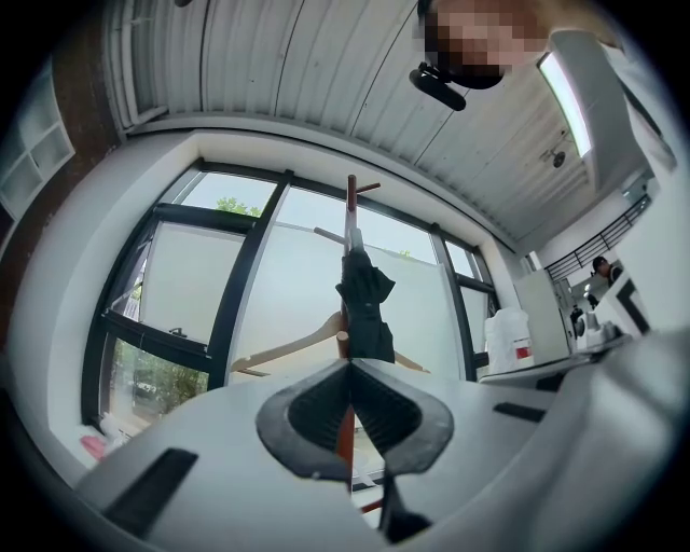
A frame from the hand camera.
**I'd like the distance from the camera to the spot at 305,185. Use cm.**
That's 135.8cm.

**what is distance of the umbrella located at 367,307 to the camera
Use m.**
0.259m or so.

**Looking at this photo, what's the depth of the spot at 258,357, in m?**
It's roughly 0.290m from the lens.

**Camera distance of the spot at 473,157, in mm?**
Depth: 1203mm.

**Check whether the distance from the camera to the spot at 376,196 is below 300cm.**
Yes.

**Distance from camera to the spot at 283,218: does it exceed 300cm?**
No.

